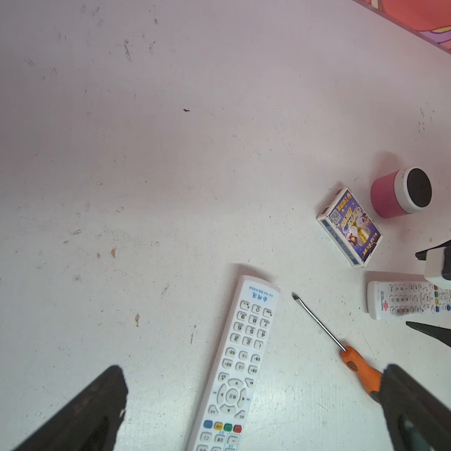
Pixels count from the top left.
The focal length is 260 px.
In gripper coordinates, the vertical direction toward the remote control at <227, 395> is down.
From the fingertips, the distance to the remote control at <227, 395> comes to 19.5 centimeters.
